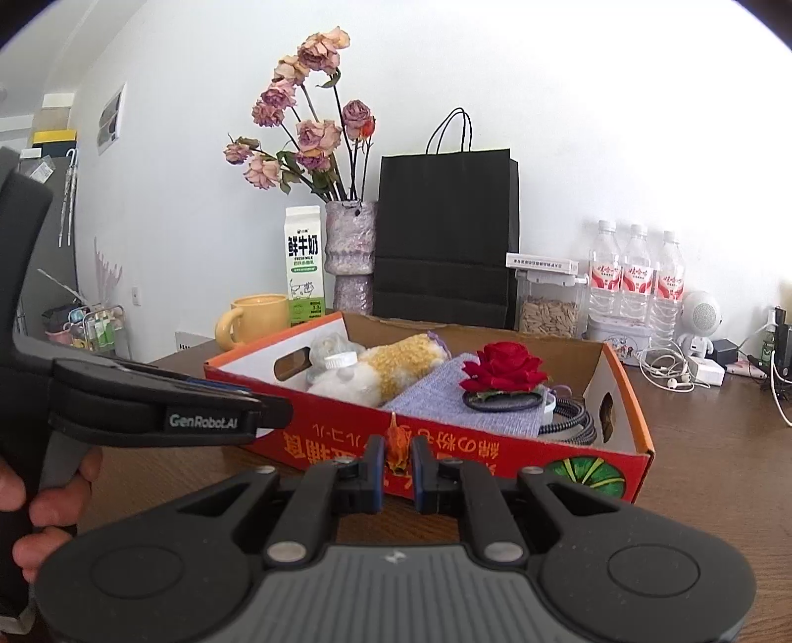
Moving leftward in the image from the rose @ (507, 367), is the gripper heading away from or toward the plush toy @ (383, 371)?
=> Toward.
In the camera image, which way should you move to go from the rose @ (507, 367) toward the plush toy @ (383, 371), left or right?
=> Left.
